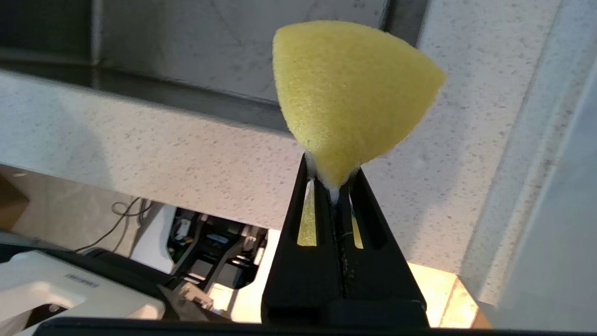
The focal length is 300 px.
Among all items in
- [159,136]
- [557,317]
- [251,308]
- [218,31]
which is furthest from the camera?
[251,308]

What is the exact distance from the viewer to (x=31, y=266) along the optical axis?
37.6 cm

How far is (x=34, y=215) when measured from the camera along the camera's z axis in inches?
56.80

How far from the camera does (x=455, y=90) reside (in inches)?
10.75

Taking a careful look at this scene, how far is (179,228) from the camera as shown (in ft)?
3.565

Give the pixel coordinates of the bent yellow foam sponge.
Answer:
(347,94)

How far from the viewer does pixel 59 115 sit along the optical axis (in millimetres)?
321

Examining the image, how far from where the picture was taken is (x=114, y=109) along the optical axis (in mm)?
313

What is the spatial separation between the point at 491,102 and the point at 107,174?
399mm

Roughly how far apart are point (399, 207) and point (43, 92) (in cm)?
39.3

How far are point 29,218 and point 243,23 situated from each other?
5.384ft

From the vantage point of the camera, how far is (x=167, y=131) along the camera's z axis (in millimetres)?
312

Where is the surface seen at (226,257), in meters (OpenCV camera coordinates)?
(-0.243, 0.289, 0.997)

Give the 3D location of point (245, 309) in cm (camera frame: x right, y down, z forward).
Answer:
(-20.3, 52.0, 111.7)

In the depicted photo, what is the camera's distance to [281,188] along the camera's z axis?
0.310 m

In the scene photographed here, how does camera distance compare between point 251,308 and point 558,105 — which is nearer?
point 558,105

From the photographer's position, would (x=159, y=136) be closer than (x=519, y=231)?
No

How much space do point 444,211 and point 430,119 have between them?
9.3cm
